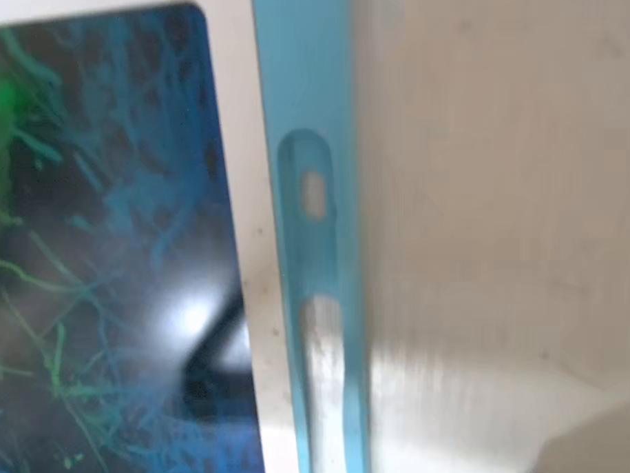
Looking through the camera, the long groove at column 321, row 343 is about 3.8 inches away.
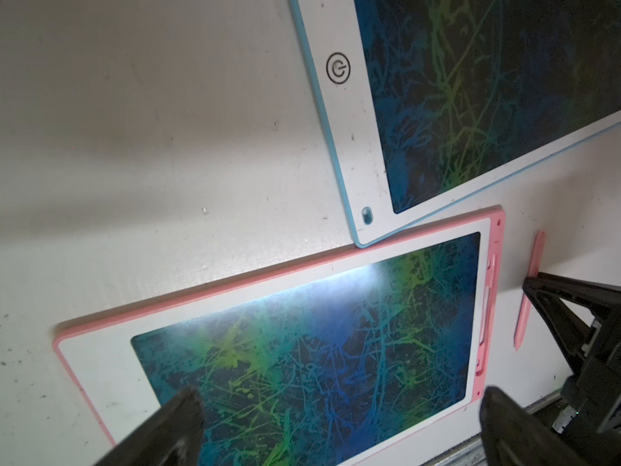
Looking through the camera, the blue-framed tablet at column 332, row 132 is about 6.2 inches away.
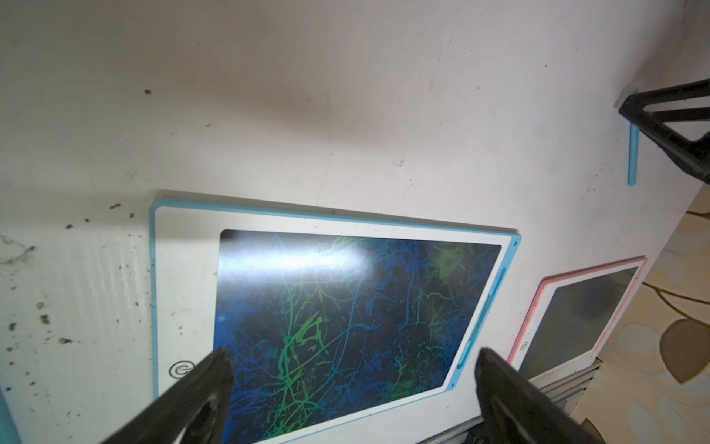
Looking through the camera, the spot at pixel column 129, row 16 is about 3.7 inches away.
